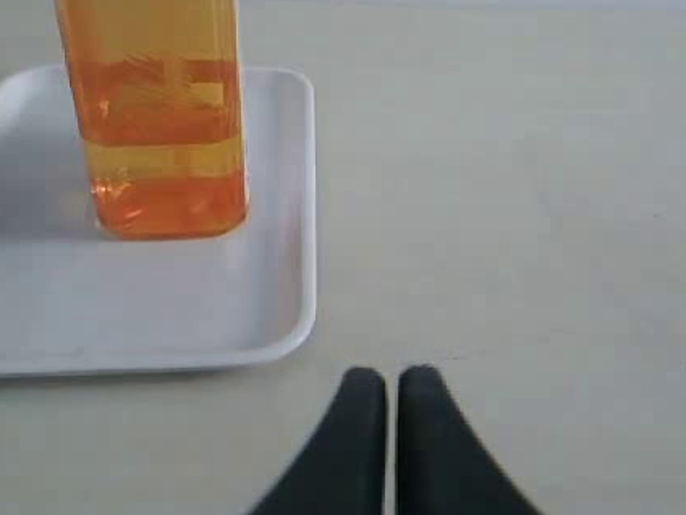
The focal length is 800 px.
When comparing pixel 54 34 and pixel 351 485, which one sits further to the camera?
pixel 54 34

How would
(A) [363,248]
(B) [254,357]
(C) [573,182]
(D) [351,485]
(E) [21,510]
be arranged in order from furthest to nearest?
1. (C) [573,182]
2. (A) [363,248]
3. (B) [254,357]
4. (E) [21,510]
5. (D) [351,485]

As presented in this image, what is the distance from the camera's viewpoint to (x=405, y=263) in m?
0.402

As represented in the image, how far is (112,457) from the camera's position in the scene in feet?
1.031

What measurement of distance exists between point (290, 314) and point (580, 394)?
133 mm

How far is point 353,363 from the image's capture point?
0.350 metres

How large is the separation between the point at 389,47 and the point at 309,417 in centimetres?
35.0

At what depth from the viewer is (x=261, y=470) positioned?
1.015 feet

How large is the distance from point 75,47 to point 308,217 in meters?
0.145

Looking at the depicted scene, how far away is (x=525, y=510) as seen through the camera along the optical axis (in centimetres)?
8.0

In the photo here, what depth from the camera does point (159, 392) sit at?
339 mm

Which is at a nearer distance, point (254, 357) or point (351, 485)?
point (351, 485)

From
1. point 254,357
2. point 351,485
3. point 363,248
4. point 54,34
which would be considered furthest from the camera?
point 54,34

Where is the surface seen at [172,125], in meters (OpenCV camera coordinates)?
(-0.075, -0.058, 0.357)

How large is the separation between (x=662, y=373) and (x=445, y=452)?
287mm

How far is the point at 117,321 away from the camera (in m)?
0.368

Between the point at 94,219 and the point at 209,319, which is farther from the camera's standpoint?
the point at 94,219

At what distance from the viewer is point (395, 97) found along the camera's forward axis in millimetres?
535

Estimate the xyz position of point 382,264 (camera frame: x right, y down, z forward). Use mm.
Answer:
(20, 4, 401)

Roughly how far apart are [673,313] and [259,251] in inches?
8.05

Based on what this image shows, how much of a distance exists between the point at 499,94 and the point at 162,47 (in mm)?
280

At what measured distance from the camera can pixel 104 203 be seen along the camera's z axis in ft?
1.258

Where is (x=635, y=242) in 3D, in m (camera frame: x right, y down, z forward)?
(0.156, -0.008, 0.416)
